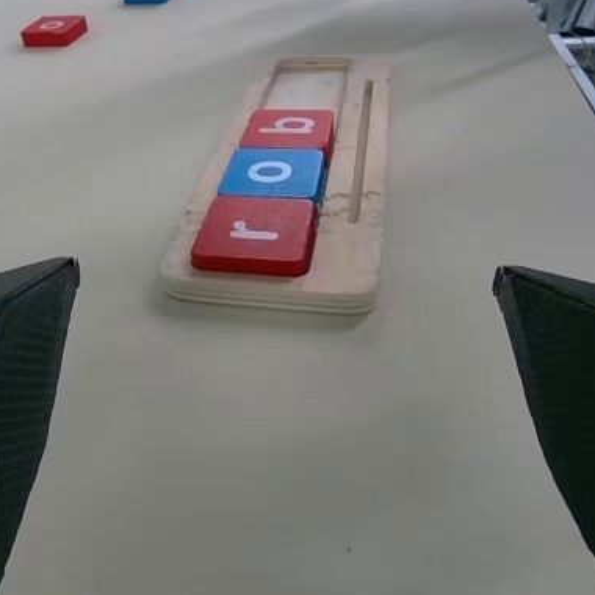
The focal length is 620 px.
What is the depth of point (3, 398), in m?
0.071
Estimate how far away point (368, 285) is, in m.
0.160
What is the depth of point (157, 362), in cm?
15.7
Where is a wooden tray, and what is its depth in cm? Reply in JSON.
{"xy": [342, 281], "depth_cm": 16.2}
